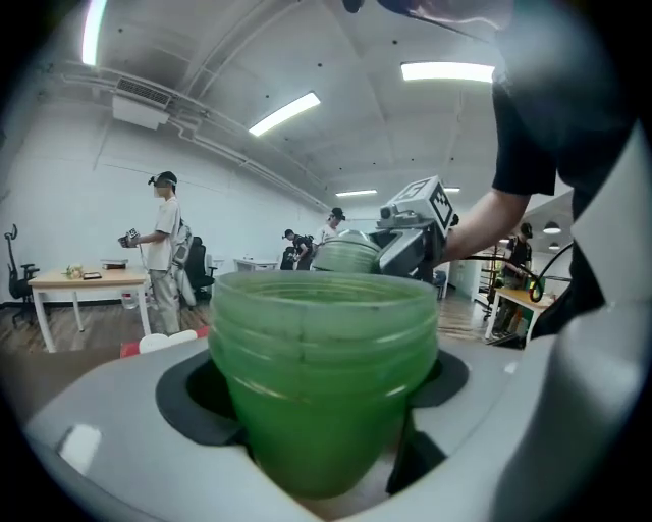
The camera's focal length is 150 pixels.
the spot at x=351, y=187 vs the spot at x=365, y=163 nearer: the spot at x=365, y=163
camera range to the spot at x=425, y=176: 389 centimetres
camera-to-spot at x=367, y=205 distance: 531 centimetres
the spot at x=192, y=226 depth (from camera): 231 centimetres
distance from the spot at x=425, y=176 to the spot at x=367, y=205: 218 centimetres
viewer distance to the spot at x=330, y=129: 274 centimetres
